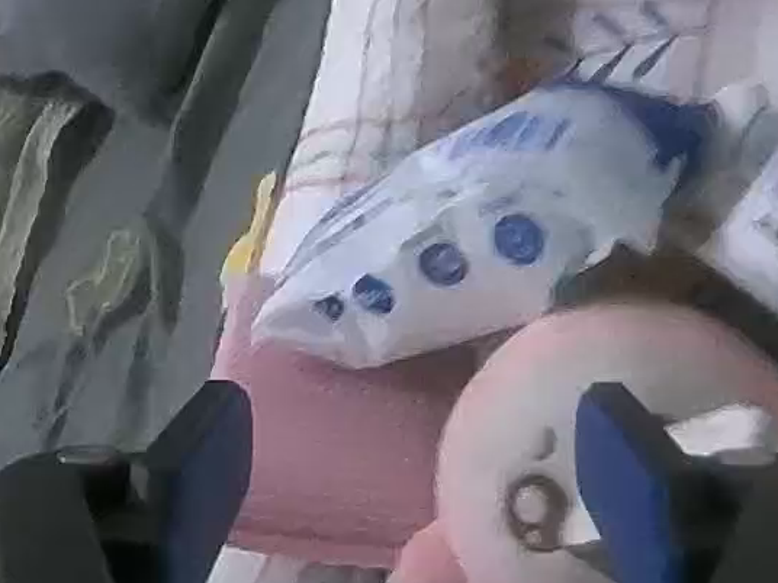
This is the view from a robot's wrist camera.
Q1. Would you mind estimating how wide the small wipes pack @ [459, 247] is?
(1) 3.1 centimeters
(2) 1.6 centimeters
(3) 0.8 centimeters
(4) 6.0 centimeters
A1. (4) 6.0 centimeters

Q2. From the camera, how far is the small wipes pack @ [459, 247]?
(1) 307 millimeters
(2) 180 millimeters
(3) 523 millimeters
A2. (1) 307 millimeters

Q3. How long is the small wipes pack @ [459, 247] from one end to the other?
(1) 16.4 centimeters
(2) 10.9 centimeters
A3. (1) 16.4 centimeters

